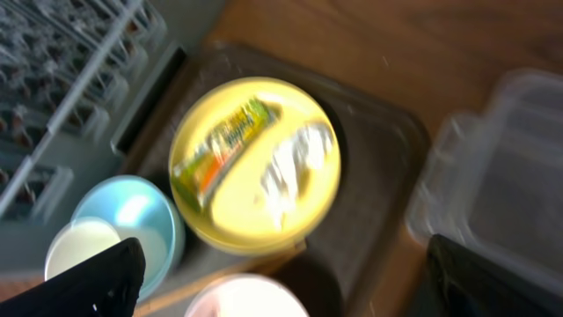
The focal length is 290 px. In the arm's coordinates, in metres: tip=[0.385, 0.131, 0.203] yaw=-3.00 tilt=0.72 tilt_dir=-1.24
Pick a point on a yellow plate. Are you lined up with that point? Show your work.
Yellow plate: pixel (235, 227)
Spot straight below the gripper: (313, 245)
Gap right in the picture ≈ -0.083 m
Gap up in the picture ≈ 0.018 m
Picture right, in the arm's axes = (cos(yaw), sin(yaw)) = (cos(-3.00), sin(-3.00)) = (-0.990, -0.141)
Picture up, in the arm's axes = (-sin(yaw), cos(yaw)) = (0.141, -0.990)
Move = gap right · picture right + gap up · picture up = -0.083 · (-0.990, -0.141) + 0.018 · (0.141, -0.990) = (0.085, -0.006) m
Goal = tip + move = (0.385, 0.131) + (0.085, -0.006) = (0.470, 0.125) m
Distance to move = √(0.085² + (-0.006)²) = 0.085 m
Lined up (within 0.02 m)? 0.085 ≥ 0.02, so no
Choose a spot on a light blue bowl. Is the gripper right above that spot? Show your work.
Light blue bowl: pixel (126, 201)
Spot straight below the gripper: (313, 245)
Gap right in the picture ≈ -0.206 m
Gap up in the picture ≈ 0.045 m
Picture right, in the arm's axes = (cos(yaw), sin(yaw)) = (cos(-3.00), sin(-3.00)) = (-0.990, -0.141)
Picture up, in the arm's axes = (-sin(yaw), cos(yaw)) = (0.141, -0.990)
Move = gap right · picture right + gap up · picture up = -0.206 · (-0.990, -0.141) + 0.045 · (0.141, -0.990) = (0.210, -0.016) m
Goal = tip + move = (0.385, 0.131) + (0.210, -0.016) = (0.595, 0.115) m
Distance to move = √(0.210² + (-0.016)²) = 0.211 m
Lined up (within 0.02 m)? 0.211 ≥ 0.02, so no
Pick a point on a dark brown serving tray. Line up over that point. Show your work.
Dark brown serving tray: pixel (383, 141)
Spot straight below the gripper: (313, 245)
Gap right in the picture ≈ 0.078 m
Gap up in the picture ≈ 0.106 m
Picture right, in the arm's axes = (cos(yaw), sin(yaw)) = (cos(-3.00), sin(-3.00)) = (-0.990, -0.141)
Picture up, in the arm's axes = (-sin(yaw), cos(yaw)) = (0.141, -0.990)
Move = gap right · picture right + gap up · picture up = 0.078 · (-0.990, -0.141) + 0.106 · (0.141, -0.990) = (-0.062, -0.116) m
Goal = tip + move = (0.385, 0.131) + (-0.062, -0.116) = (0.323, 0.015) m
Distance to move = √((-0.062)² + (-0.116)²) = 0.132 m
Lined up already (within 0.02 m)? 0.132 ≥ 0.02, so no
